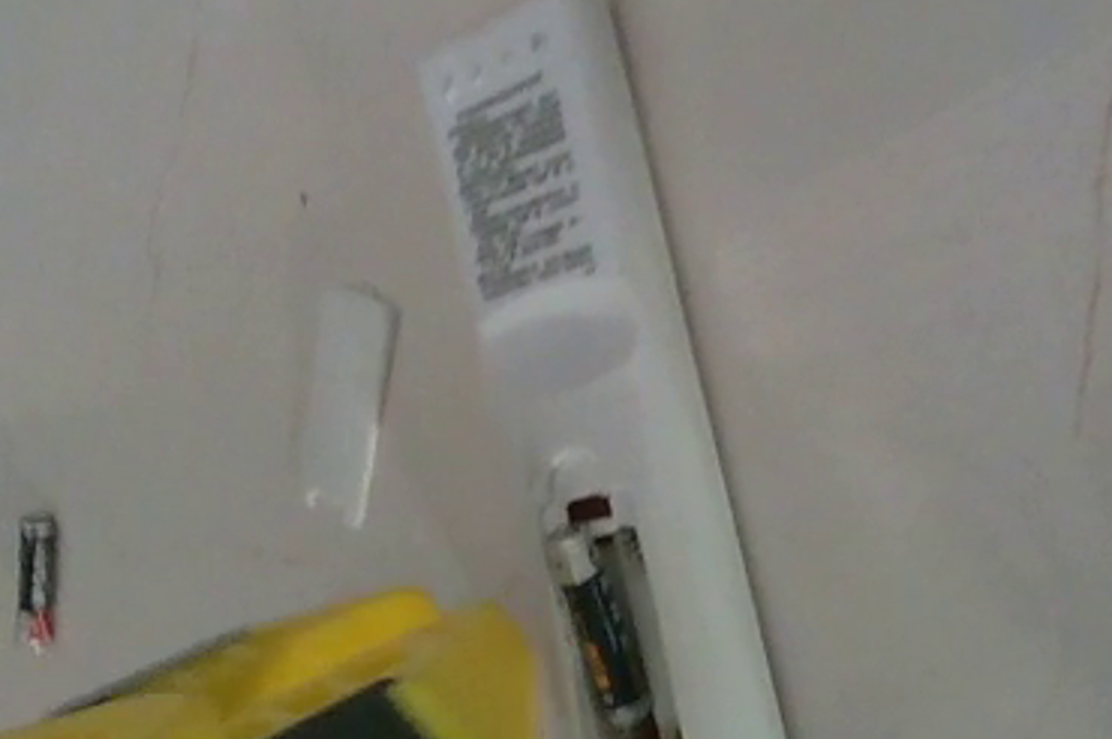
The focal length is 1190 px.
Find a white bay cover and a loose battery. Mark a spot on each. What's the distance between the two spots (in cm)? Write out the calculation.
White bay cover: pixel (344, 401), depth ≈ 30.8 cm
Loose battery: pixel (34, 581), depth ≈ 38.8 cm
Gap across the image ≈ 14.0 cm
Depth gap = 38.8 - 30.8 = 8.0 cm
Total distance = sqrt(gap across the image^2 + depth gap^2) = sqrt(14.0^2 + 8.0^2) = 16.1 cm
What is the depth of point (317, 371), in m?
0.312
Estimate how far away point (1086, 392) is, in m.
0.206
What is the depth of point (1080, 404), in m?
0.207
